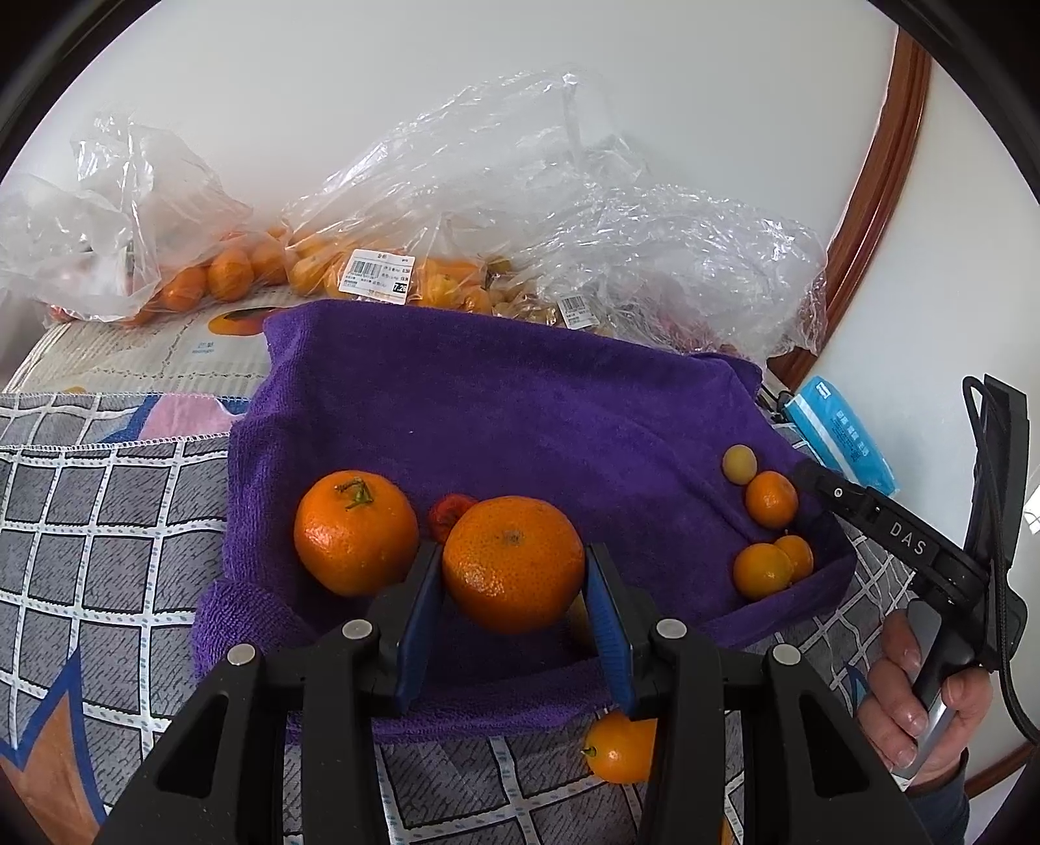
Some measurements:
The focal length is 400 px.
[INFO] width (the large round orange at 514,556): 3.9 cm.
